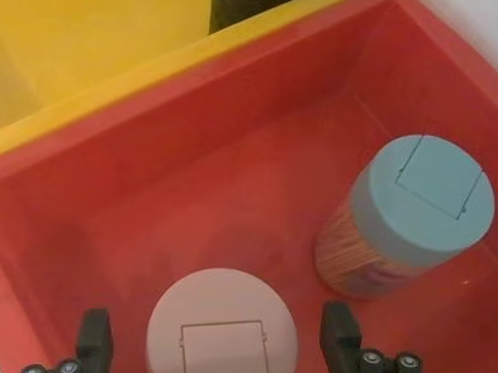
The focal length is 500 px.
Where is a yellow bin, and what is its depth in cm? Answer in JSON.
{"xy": [18, 27], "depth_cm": 30.2}
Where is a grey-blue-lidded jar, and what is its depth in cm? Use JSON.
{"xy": [420, 204], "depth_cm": 18.3}
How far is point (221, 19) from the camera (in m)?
0.267
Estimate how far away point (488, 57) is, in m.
0.246
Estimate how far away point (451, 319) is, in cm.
24.9
